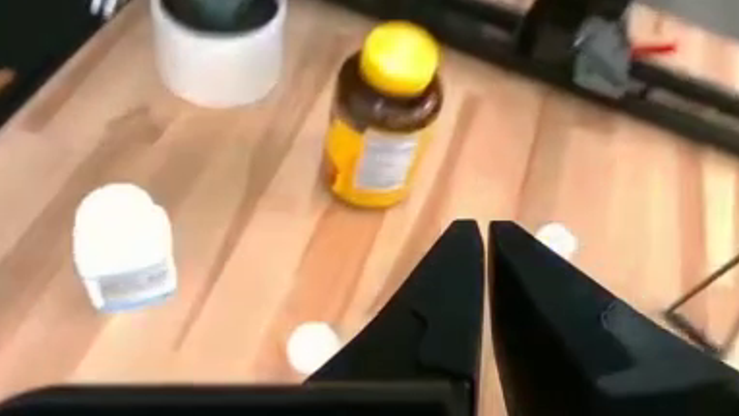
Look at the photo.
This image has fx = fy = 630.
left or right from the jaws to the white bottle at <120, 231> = left
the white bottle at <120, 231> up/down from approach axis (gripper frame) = 11 cm down
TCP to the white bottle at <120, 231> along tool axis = 21 cm
